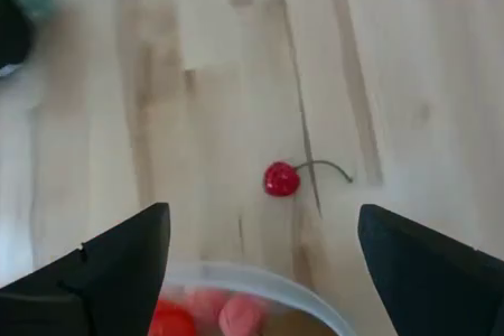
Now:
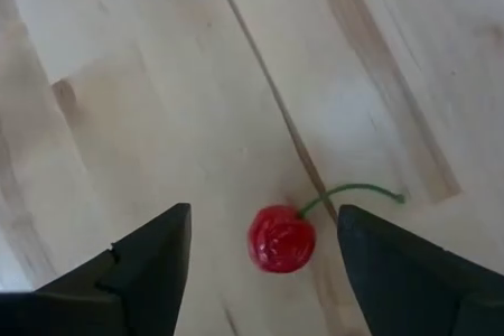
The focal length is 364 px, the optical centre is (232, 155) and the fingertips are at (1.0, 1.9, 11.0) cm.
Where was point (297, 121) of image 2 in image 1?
[308, 123]
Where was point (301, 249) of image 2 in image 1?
[290, 187]
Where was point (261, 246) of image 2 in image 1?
[269, 181]
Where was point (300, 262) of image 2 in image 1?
[287, 193]
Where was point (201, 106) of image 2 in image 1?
[260, 104]
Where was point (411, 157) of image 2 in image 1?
[364, 160]
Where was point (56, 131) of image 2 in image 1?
[179, 96]
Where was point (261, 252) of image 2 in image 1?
[268, 183]
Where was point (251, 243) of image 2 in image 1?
[264, 178]
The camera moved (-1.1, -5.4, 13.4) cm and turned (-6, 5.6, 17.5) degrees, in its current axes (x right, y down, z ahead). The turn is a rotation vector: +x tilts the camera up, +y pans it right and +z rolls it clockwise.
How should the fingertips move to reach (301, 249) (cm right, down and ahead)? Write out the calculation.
In image 1: (290, 187)
Lens distortion: small
Corrected for the turn = (290, 187) rotated by (6, -5.6, -17.5) degrees = (255, 136)
Parallax in y = 136 − 249 = -113 px
Pixels from centre = 136 − 155 = -19 px
Depth = (focal length × move down − pixels from centre × move ahead) ÷ parallax = (364 × (-5.4) − (-19) × 13.4) ÷ (-113) = (-1965.6 − (-254.6)) ÷ (-113) = -1711 ÷ (-113) = 15.1 cm
Right of the camera = (x − centre x) × depth ÷ focal length = (301 − 232) × 15.1 ÷ 364 = 2.9 cm
Down from the camera = (y − centre y) × depth ÷ focal length = (249 − 155) × 15.1 ÷ 364 = 3.9 cm
Offset = (right, down, depth) − fingertips = (2.9, 3.9, 15.1) − (1.0, 1.9, 11.0) = (1.9, 2.0, 4.1) cm
Between the fingers? no
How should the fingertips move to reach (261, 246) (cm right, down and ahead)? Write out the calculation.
In image 1: (269, 181)
Lens distortion: small
Corrected for the turn = (269, 181) rotated by (6, -5.6, -17.5) degrees = (234, 136)
Parallax in y = 136 − 246 = -110 px
Pixels from centre = 136 − 155 = -19 px
Depth = (focal length × move down − pixels from centre × move ahead) ÷ parallax = (364 × (-5.4) − (-19) × 13.4) ÷ (-110) = (-1965.6 − (-254.6)) ÷ (-110) = -1711 ÷ (-110) = 15.6 cm
Right of the camera = (x − centre x) × depth ÷ focal length = (261 − 232) × 15.6 ÷ 364 = 1.2 cm
Down from the camera = (y − centre y) × depth ÷ focal length = (246 − 155) × 15.6 ÷ 364 = 3.9 cm
Offset = (right, down, depth) − fingertips = (1.2, 3.9, 15.6) − (1.0, 1.9, 11.0) = (0.2, 2.0, 4.6) cm
Between the fingers? no
